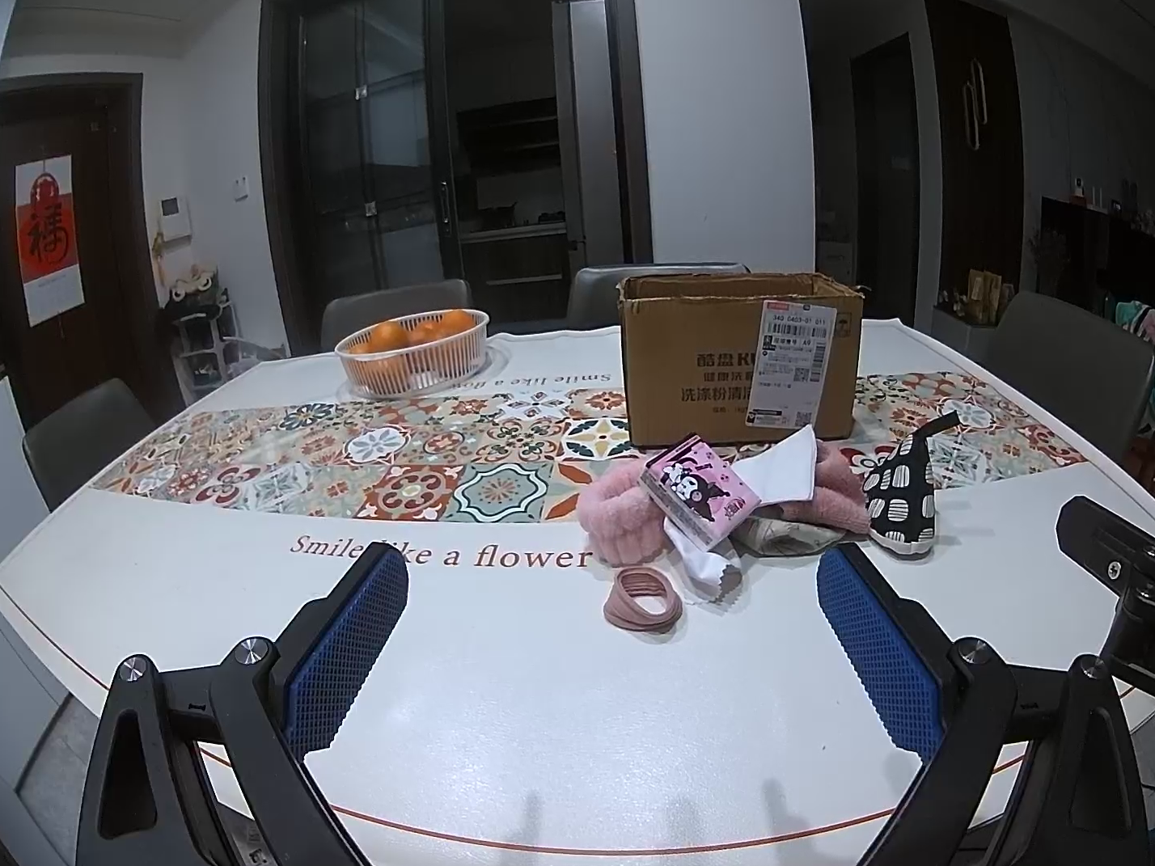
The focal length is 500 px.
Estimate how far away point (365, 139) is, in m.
1.57
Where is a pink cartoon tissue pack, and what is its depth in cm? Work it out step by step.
Pixel: (687, 481)
Opposite edges: (662, 453), (733, 528)
Span in pixels = sqrt((733 - 662)^2 + (528 - 453)^2) = 103 px
Physical span: about 6.9 cm
Distance = focal length * physical span / span in pixels = 500 * 6.9 / 103 = 33.5 cm
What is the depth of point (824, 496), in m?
0.33
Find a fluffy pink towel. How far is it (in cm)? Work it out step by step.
Pixel: (619, 517)
Opposite edges: (584, 528), (654, 503)
Span in pixels = sqrt((654 - 584)^2 + (528 - 503)^2) = 74 px
Physical span: about 5.0 cm
Distance = focal length * physical span / span in pixels = 500 * 5.0 / 74 = 33.8 cm
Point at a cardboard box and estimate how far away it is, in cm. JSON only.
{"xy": [700, 361], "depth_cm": 44.8}
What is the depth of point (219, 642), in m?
0.25
